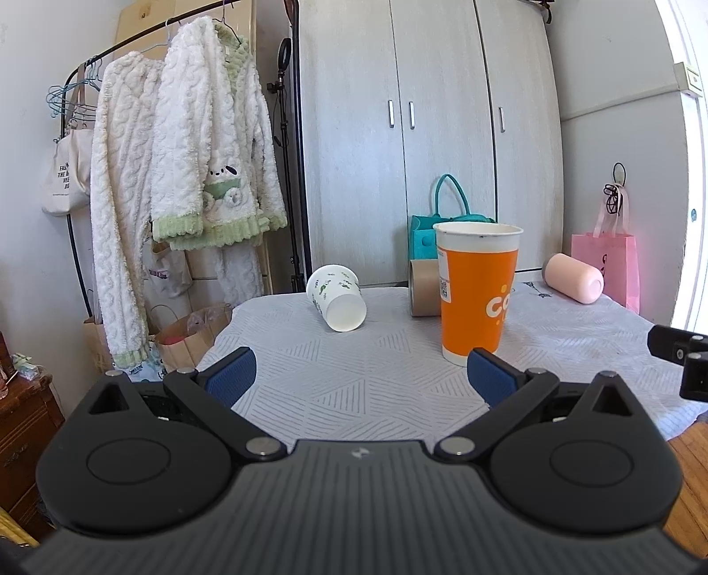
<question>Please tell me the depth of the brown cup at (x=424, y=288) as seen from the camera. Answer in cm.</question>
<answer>Roughly 40.5 centimeters.</answer>
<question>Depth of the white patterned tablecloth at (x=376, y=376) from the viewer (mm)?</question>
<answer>That's 302 millimeters.</answer>
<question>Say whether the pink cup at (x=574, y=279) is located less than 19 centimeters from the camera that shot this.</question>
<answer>No.</answer>
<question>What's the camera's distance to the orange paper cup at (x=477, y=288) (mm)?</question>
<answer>280 millimeters or so.</answer>
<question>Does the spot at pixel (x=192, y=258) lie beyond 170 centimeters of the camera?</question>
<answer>No.</answer>
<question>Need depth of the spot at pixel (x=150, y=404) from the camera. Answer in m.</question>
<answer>0.078 meters.</answer>
